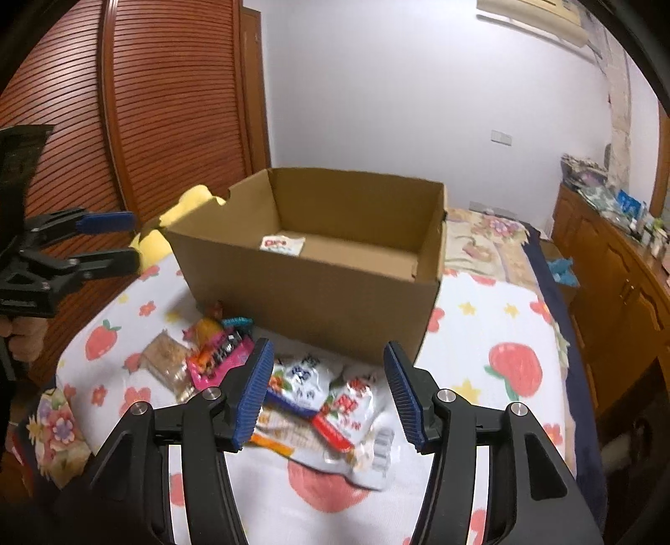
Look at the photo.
The point at (465,374) sits 23 centimeters from the camera.
The z-distance from the camera to the wooden slatted wardrobe at (168,105) is 68 centimeters.
Between the floral blanket at (486,243) and the pink wrapper at (218,356), the one that comes first in depth is the pink wrapper.
Taking depth into account, the floral blanket at (486,243) and the wooden slatted wardrobe at (168,105) are 144 centimeters apart.
